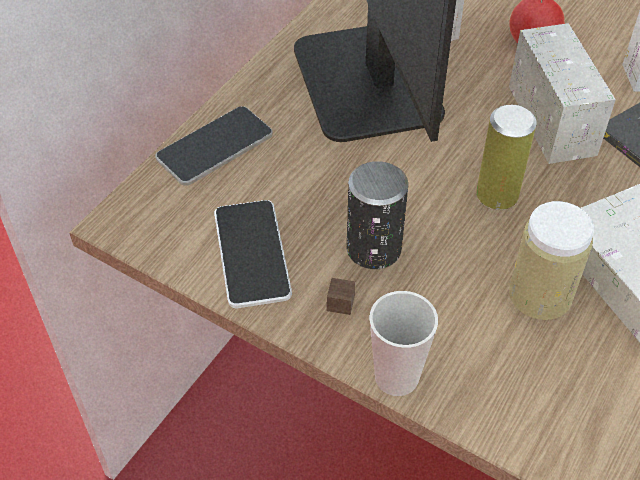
Q: Can you tell how far the can at (376, 214) is from the camera?
A: 102.5 centimetres.
Q: Camera distance of the box at (561, 92)?
A: 115.5 centimetres.
Q: Checking: how far is the cube at (340, 296) from my camera right now?
A: 104.8 centimetres.
Q: What's the camera depth reading for the phone at (252, 254)?
A: 111.1 centimetres.
Q: Camera-to-pixel (499, 325) range?
A: 105.6 centimetres.
Q: Now determine: pixel (51, 321) or pixel (237, 224), which is farther from the camera?
A: Pixel (51, 321).
Q: Please tell me the depth of pixel (400, 203) as seen from the camera.
A: 102.6 centimetres.
